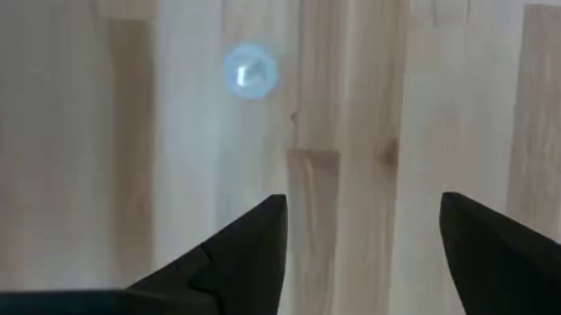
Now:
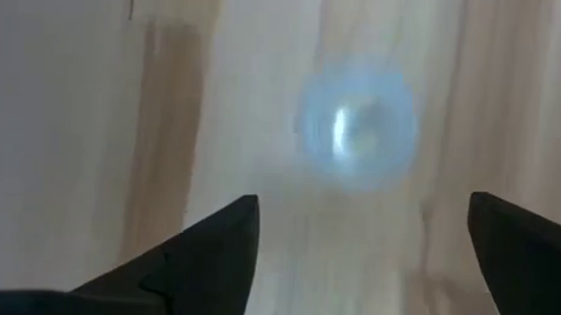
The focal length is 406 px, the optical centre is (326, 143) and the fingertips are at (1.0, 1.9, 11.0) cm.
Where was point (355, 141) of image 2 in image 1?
[249, 80]
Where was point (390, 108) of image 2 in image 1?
[265, 65]
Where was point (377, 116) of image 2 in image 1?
[257, 68]
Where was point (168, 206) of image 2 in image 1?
[144, 123]
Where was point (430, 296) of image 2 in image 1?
[302, 161]
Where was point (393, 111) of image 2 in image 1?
[266, 67]
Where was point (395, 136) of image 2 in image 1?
[268, 78]
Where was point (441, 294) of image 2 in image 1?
[308, 159]
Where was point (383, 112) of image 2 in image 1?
[262, 67]
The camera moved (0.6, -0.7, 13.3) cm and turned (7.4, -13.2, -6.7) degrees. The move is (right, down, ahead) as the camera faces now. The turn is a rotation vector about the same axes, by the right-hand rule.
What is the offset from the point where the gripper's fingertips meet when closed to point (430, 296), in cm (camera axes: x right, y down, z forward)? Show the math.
Same point in image 1: (302, 161)
Lens distortion: small
Without the rotation = (302, 161) rotated by (-7.4, 13.2, 6.7) degrees = (391, 217)
Parallax in y = 217 − 296 = -79 px
Pixels from centre = 217 − 143 = 74 px
Depth = (focal length × move down − pixels from centre × move ahead) ÷ parallax = (406 × (-0.7) − 74 × 13.3) ÷ (-79) = (-284.2 − 984.2) ÷ (-79) = -1268.4 ÷ (-79) = 16.1 cm
Right of the camera ≈ 4.2 cm
Down from the camera ≈ 6.2 cm
From the fingertips = (right, down, depth) − fingertips = (4.2, 6.2, 16.1) − (1.0, 1.9, 11.0) = (3.2, 4.3, 5.1) cm
Between the fingers? no
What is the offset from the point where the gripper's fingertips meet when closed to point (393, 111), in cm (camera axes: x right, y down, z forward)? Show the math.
Same point in image 1: (266, 67)
Lens distortion: small
Without the rotation = (266, 67) rotated by (-7.4, 13.2, 6.7) degrees = (366, 120)
Parallax in x = 366 − 393 = -27 px
Pixels from centre = 366 − 326 = 40 px
Depth = (focal length × move right − pixels from centre × move ahead) ÷ parallax = (406 × 0.6 − 40 × 13.3) ÷ (-27) = (243.6 − 532) ÷ (-27) = -288.4 ÷ (-27) = 10.7 cm
Right of the camera = (x − centre x) × depth ÷ focal length = (393 − 326) × 10.7 ÷ 406 = 1.8 cm
Down from the camera = (y − centre y) × depth ÷ focal length = (111 − 143) × 10.7 ÷ 406 = -0.8 cm
From the fingertips = (right, down, depth) − fingertips = (1.8, -0.8, 10.7) − (1.0, 1.9, 11.0) = (0.8, -2.7, -0.3) cm
Between the fingers? no
